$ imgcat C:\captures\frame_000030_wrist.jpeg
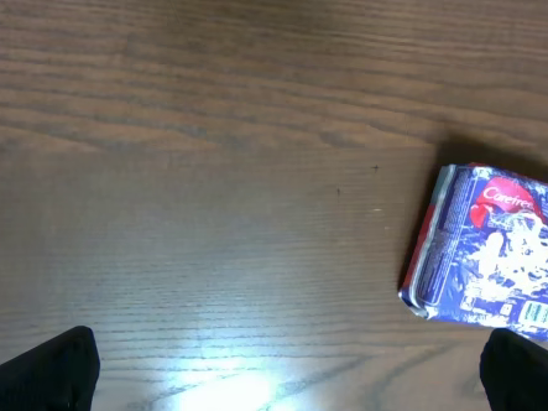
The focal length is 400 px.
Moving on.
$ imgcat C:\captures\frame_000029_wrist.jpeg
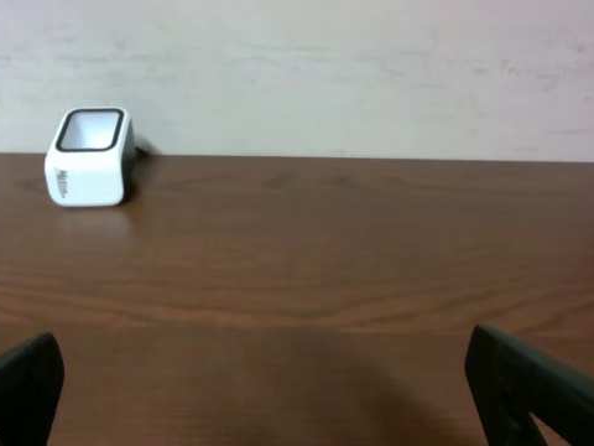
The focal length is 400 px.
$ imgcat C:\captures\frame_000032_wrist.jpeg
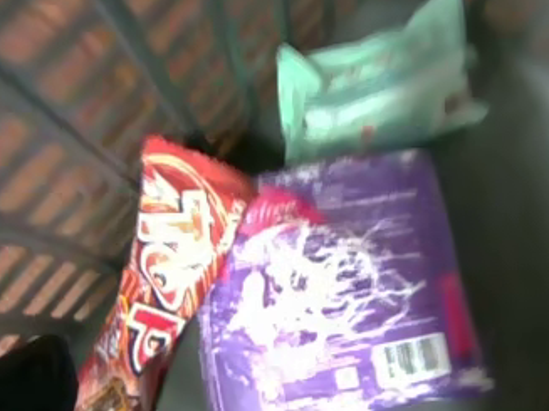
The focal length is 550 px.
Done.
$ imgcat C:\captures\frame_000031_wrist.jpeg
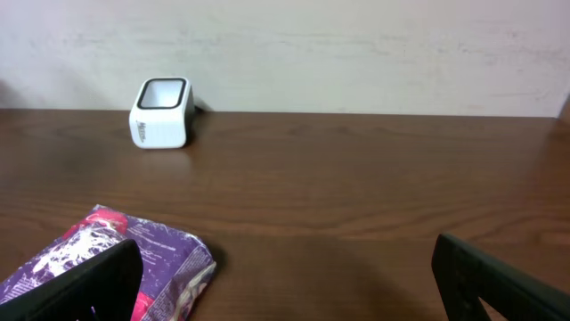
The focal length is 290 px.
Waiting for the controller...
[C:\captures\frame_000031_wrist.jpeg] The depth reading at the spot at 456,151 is nineteen inches.
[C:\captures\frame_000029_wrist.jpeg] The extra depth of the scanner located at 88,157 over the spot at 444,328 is four inches.
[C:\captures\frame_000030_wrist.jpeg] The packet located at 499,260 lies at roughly eleven inches from the camera.
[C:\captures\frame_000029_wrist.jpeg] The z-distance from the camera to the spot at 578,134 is twenty-four inches.
